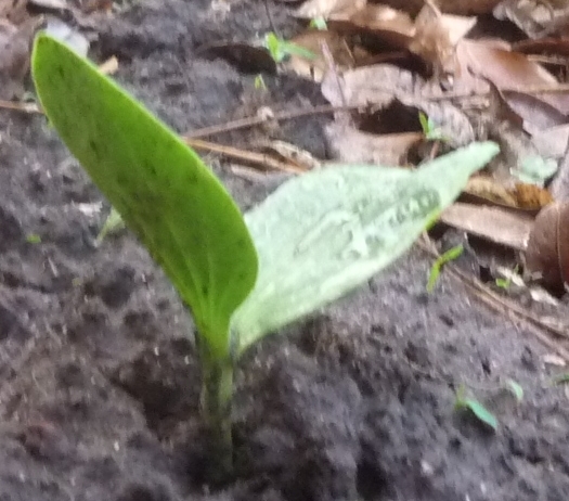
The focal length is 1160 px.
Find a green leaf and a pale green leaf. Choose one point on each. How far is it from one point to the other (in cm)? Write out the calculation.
Green leaf: at (151, 187), depth ≈ 14.7 cm
Pale green leaf: at (340, 233), depth ≈ 16.9 cm
Gap across the image ≈ 2.6 cm
Depth gap = 16.9 − 14.7 = 2.2 cm
Distance = √(gap across the image² + depth gap²) = √(2.6² + 2.2²) = 3.4 cm
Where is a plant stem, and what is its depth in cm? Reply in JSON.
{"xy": [217, 411], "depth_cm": 17.4}
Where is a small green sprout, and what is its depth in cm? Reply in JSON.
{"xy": [230, 242], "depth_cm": 14.8}
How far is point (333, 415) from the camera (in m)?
0.187
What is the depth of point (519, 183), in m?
0.247
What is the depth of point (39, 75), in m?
0.145
